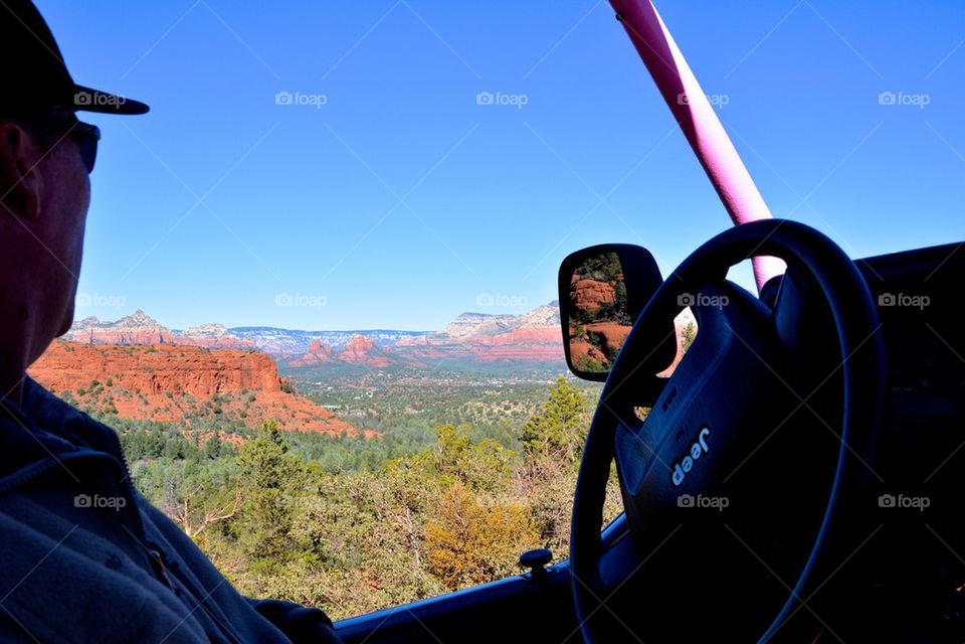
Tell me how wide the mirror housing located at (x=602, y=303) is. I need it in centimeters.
The width of the mirror housing located at (x=602, y=303) is 14.2 cm.

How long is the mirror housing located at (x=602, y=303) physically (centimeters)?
The estimated length of the mirror housing located at (x=602, y=303) is 23.8 cm.

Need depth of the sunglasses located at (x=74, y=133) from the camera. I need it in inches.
From the lens, the sunglasses located at (x=74, y=133) is about 45.7 in away.

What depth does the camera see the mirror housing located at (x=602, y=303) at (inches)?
Along the camera's viewing axis, the mirror housing located at (x=602, y=303) is 62.6 in out.

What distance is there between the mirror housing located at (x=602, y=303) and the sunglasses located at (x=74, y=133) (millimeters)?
A string stretched from the mirror housing located at (x=602, y=303) to the sunglasses located at (x=74, y=133) would measure 847 mm.

